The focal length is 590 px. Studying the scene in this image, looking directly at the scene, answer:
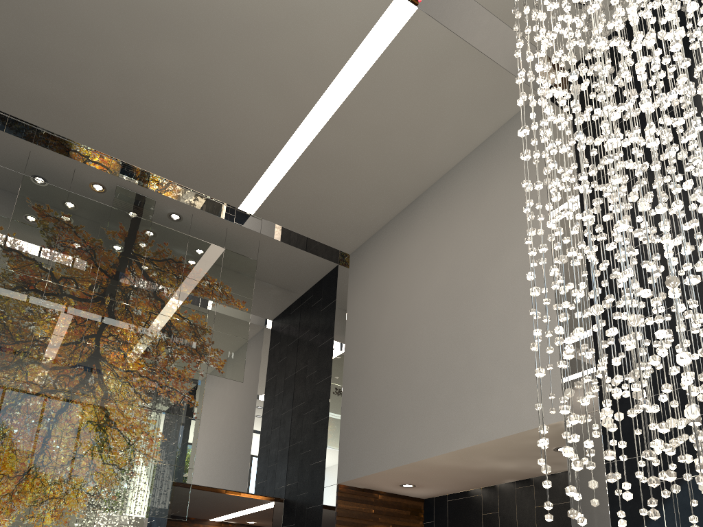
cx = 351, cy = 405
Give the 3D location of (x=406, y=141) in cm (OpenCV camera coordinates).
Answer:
(56, -269, 602)

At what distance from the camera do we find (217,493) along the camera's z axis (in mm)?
7919

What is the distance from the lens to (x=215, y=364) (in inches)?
274

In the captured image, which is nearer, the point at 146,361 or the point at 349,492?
the point at 146,361

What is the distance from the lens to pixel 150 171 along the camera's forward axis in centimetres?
664

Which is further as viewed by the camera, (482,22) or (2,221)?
(2,221)

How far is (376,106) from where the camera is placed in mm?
5633

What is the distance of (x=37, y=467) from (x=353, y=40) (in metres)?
4.81

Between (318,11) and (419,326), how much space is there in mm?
2927

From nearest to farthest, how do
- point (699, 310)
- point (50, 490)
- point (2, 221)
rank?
point (699, 310)
point (50, 490)
point (2, 221)

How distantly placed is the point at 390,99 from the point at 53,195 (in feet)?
12.3

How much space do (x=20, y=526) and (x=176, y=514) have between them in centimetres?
145

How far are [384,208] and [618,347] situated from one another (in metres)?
3.80

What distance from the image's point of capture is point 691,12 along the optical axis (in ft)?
9.59

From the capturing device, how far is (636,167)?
264cm

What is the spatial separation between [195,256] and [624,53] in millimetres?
5150

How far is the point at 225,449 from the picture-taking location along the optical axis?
25.4 feet

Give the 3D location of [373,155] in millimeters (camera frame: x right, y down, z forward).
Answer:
(228, -2637, 6235)

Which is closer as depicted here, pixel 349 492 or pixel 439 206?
pixel 439 206

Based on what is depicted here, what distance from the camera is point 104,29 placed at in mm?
5005

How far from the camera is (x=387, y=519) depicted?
23.6ft

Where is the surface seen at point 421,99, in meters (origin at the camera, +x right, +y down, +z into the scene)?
(0.65, -2.86, 5.53)

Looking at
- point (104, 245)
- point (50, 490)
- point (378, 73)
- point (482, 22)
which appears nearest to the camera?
point (482, 22)
